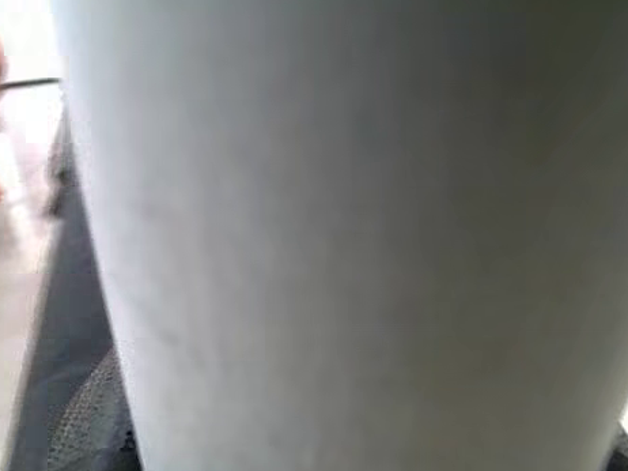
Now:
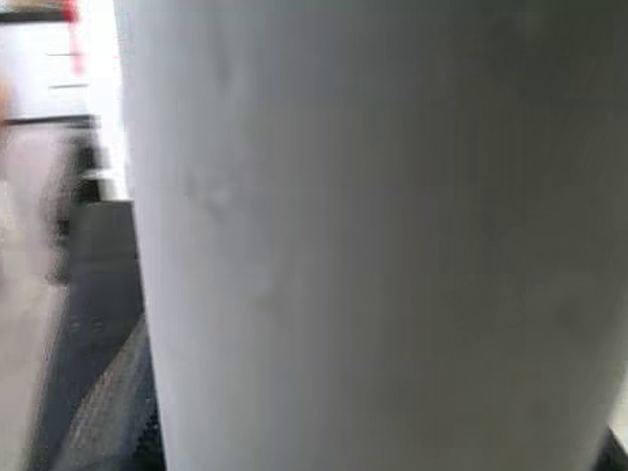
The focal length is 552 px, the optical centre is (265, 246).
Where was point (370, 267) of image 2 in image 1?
out of view
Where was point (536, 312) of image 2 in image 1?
out of view
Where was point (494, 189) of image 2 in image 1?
out of view
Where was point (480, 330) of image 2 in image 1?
out of view
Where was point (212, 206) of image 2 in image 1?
moved
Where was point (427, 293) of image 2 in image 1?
out of view
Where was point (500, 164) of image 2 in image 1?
out of view
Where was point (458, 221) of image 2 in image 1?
out of view
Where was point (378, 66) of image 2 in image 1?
out of view
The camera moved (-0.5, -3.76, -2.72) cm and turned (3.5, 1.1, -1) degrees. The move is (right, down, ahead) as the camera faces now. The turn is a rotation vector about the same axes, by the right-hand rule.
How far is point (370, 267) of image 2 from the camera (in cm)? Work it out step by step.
Same point in image 1: out of view, so can't triangulate
Depth ≈ 4.6 cm
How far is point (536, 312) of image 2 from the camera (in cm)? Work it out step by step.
Same point in image 1: out of view, so can't triangulate
Depth ≈ 4.8 cm
